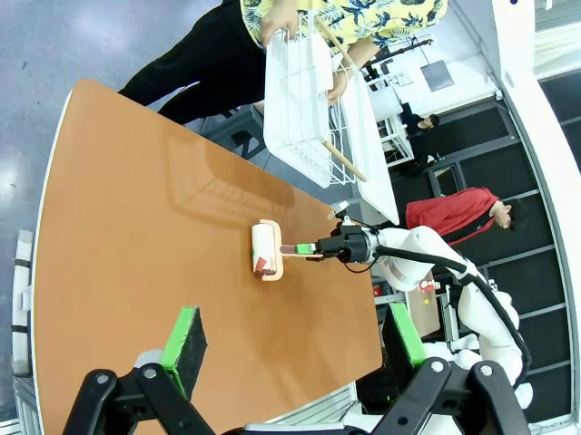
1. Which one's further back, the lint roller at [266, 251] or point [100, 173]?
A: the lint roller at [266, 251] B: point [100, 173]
A
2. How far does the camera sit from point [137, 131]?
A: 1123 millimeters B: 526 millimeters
B
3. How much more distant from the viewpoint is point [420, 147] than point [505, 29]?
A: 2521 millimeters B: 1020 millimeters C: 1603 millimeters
C
